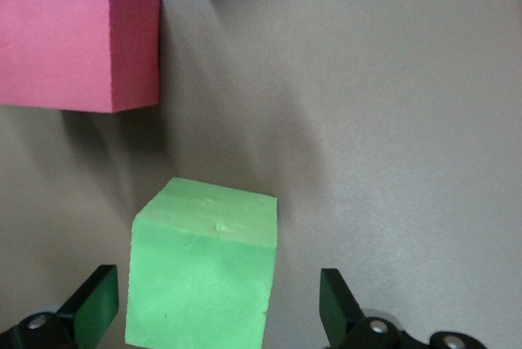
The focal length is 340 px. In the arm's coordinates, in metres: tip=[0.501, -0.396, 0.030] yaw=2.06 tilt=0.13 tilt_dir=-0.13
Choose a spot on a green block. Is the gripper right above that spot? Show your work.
Green block: at (204, 253)
Going straight down, the gripper lands at: (219, 285)
Offset right in the picture ≈ -0.002 m
Offset up in the picture ≈ 0.028 m
Picture right, in the arm's axes = (cos(yaw), sin(yaw)) = (cos(2.06), sin(2.06)) = (-0.470, 0.883)
Picture up, in the arm's axes = (-sin(yaw), cos(yaw)) = (-0.883, -0.470)
Move = offset right × picture right + offset up × picture up = -0.002 × (-0.470, 0.883) + 0.028 × (-0.883, -0.470) = (-0.024, -0.015) m
Target = tip + move = (0.501, -0.396) + (-0.024, -0.015) = (0.477, -0.411) m
Distance to move = √((-0.024)² + (-0.015)²) = 0.028 m
Lined up (within 0.02 m)? 0.028 ≥ 0.02, so no
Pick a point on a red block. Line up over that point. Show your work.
Red block: at (59, 13)
Going straight down, the gripper lands at: (219, 285)
Offset right in the picture ≈ -0.052 m
Offset up in the picture ≈ 0.120 m
Picture right, in the arm's axes = (cos(yaw), sin(yaw)) = (cos(2.06), sin(2.06)) = (-0.470, 0.883)
Picture up, in the arm's axes = (-sin(yaw), cos(yaw)) = (-0.883, -0.470)
Move = offset right × picture right + offset up × picture up = -0.052 × (-0.470, 0.883) + 0.120 × (-0.883, -0.470) = (-0.082, -0.102) m
Target = tip + move = (0.501, -0.396) + (-0.082, -0.102) = (0.419, -0.498) m
Distance to move = √((-0.082)² + (-0.102)²) = 0.131 m
Lined up already (within 0.02 m)? 0.131 ≥ 0.02, so no
